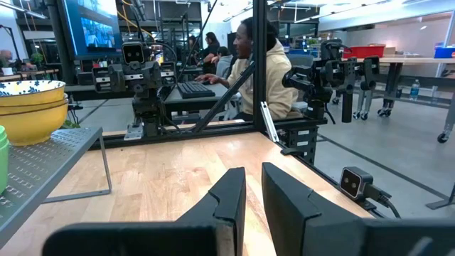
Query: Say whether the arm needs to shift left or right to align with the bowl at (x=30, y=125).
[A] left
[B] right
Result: [A]
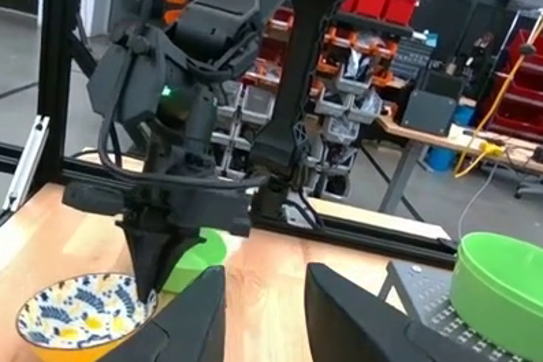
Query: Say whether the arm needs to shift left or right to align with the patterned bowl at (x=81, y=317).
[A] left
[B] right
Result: [A]
